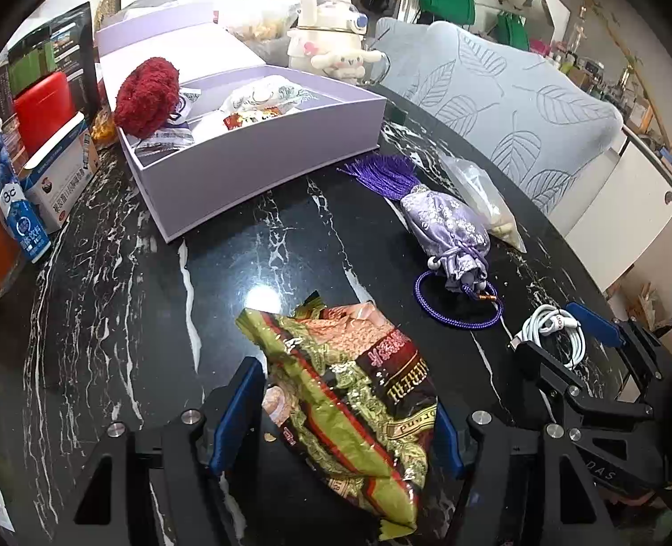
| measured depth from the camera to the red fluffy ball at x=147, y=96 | 16 cm |
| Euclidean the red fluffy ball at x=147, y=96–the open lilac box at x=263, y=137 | 13 cm |
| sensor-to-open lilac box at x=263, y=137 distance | 17 cm |
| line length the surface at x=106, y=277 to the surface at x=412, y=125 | 39 cm |
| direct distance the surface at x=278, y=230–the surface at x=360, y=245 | 5 cm |
